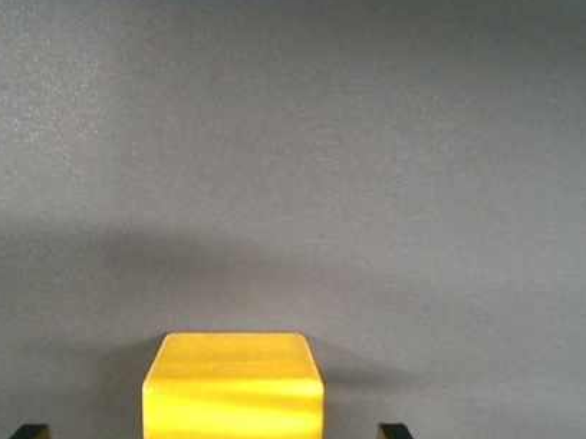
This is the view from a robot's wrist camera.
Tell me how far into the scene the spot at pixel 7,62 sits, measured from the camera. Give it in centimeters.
18.1
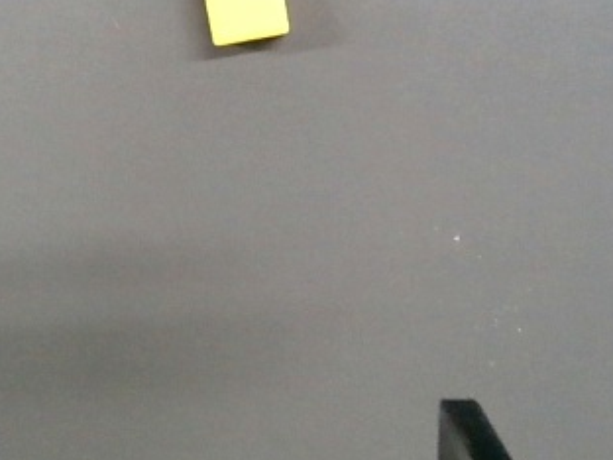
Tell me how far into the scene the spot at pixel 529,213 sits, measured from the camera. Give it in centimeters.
56.9
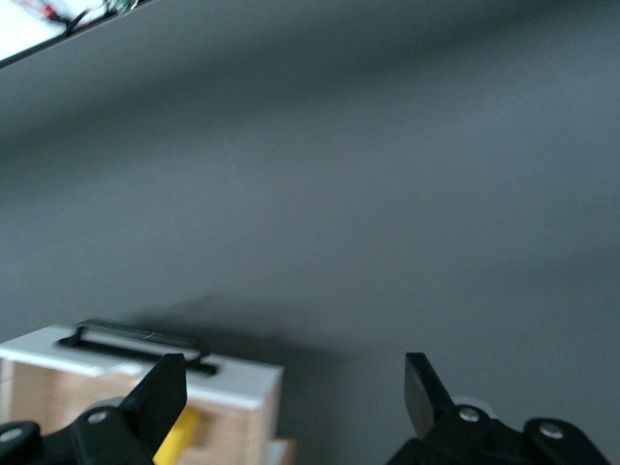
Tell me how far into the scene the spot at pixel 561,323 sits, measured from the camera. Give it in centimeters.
48.9
